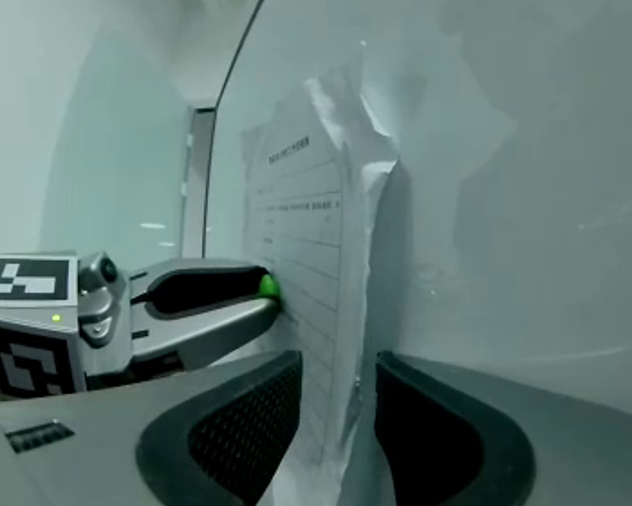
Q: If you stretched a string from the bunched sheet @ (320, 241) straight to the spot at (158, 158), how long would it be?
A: 170.1 centimeters
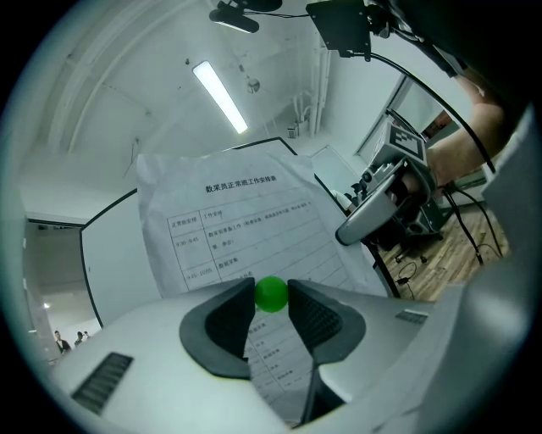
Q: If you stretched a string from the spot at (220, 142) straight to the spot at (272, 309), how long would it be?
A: 301.5 centimeters
